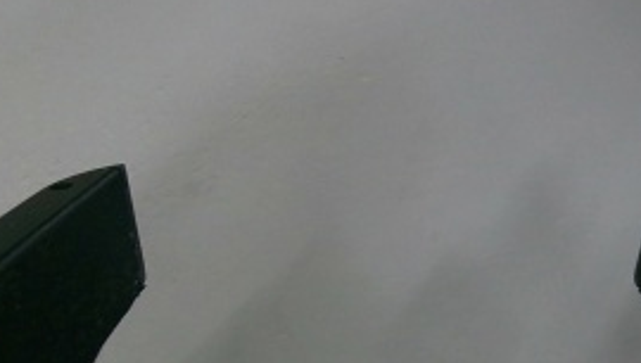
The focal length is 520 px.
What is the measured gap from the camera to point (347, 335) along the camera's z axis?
0.126 metres

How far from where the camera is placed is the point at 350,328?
0.127 m

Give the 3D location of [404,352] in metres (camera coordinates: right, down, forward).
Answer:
(0.021, 0.042, 0.123)

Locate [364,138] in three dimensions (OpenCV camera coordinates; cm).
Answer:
(1.3, -1.2, 14.9)

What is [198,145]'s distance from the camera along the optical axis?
0.155 m

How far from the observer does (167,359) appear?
0.427 feet

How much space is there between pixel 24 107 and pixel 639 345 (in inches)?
7.42

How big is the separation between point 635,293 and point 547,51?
75mm

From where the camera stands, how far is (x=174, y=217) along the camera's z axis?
146mm

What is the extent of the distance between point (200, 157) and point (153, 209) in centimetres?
2.0

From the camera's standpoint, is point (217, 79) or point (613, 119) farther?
point (217, 79)

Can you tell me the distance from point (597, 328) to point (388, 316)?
0.166ft

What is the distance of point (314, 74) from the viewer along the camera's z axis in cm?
16.0

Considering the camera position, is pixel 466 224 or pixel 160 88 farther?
pixel 160 88

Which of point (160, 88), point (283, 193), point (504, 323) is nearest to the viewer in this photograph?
point (504, 323)

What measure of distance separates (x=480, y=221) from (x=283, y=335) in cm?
5.9

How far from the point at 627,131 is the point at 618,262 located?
38 millimetres

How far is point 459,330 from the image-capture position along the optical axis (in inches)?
4.85

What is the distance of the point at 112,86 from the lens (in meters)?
0.169

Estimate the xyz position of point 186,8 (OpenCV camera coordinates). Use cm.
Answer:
(-4.5, -5.9, 17.9)

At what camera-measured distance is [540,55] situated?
0.152 meters

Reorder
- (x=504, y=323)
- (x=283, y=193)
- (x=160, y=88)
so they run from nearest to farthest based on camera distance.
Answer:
(x=504, y=323) → (x=283, y=193) → (x=160, y=88)
